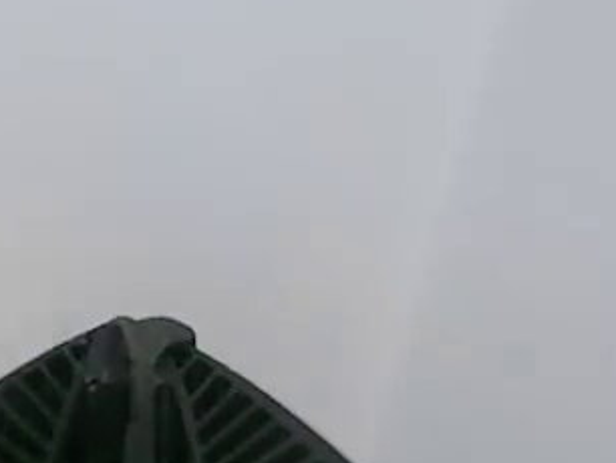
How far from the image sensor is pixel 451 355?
72.6cm

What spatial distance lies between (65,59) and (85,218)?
0.111 m

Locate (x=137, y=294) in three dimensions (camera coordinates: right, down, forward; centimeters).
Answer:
(-12.3, 4.6, 65.1)

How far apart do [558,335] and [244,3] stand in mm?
320

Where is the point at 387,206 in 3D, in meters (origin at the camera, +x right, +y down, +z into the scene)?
(0.063, -0.020, 0.738)

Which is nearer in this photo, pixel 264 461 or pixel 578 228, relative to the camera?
pixel 264 461

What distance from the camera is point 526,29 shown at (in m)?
0.697

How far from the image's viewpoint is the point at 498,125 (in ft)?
2.325

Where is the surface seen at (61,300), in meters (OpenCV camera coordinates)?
(-0.172, 0.049, 0.623)

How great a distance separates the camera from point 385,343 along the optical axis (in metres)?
0.764

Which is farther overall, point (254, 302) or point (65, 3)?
point (254, 302)

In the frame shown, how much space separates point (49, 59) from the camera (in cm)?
57.3

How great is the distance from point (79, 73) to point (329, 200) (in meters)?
0.223

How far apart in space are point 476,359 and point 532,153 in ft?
0.523

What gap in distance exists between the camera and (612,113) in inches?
25.50

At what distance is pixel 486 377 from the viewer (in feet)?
2.307

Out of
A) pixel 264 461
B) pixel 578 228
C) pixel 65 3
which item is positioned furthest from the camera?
pixel 578 228

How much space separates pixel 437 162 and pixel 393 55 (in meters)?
0.095

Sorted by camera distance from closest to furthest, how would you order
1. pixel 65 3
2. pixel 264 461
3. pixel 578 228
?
pixel 264 461 → pixel 65 3 → pixel 578 228

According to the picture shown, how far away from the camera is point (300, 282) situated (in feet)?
2.357

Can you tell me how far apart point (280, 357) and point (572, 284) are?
22.4 centimetres

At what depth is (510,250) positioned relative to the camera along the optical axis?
696 millimetres

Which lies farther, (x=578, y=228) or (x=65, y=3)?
(x=578, y=228)
